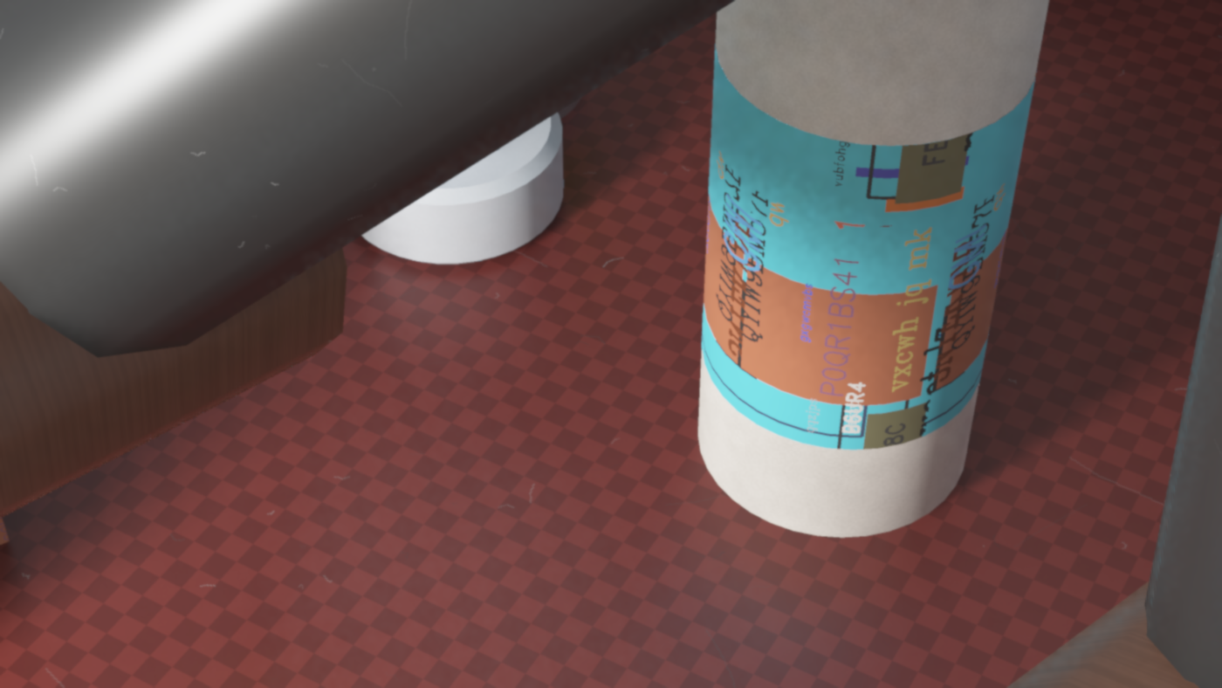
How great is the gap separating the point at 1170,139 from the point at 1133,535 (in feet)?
0.68

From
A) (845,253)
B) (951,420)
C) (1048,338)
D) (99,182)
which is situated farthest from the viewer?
(1048,338)

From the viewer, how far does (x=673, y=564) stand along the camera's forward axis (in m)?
0.61

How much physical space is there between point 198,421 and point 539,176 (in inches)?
5.80

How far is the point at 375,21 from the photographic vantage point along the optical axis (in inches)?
10.64

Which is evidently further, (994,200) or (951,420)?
(951,420)

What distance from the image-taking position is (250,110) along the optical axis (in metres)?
0.28

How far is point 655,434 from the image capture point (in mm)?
654

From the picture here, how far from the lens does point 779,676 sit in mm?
583

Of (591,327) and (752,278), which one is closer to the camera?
(752,278)

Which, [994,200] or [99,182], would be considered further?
[994,200]

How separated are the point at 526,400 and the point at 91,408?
340 mm

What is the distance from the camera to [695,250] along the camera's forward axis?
720 millimetres

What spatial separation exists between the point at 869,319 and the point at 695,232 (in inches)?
7.03

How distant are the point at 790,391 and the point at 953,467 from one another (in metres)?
0.07

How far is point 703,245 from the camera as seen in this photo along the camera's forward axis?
28.43 inches

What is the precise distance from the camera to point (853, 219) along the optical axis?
533 millimetres

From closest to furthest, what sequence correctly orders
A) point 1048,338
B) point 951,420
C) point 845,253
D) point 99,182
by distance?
point 99,182 → point 845,253 → point 951,420 → point 1048,338

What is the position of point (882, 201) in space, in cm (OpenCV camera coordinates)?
(7.2, -3.8, 52.7)

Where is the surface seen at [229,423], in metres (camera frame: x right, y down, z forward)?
(-0.126, 0.026, 0.657)

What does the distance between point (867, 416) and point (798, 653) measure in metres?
0.07

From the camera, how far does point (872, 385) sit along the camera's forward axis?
1.888 feet

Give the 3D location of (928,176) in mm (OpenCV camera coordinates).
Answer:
(84, -44, 523)
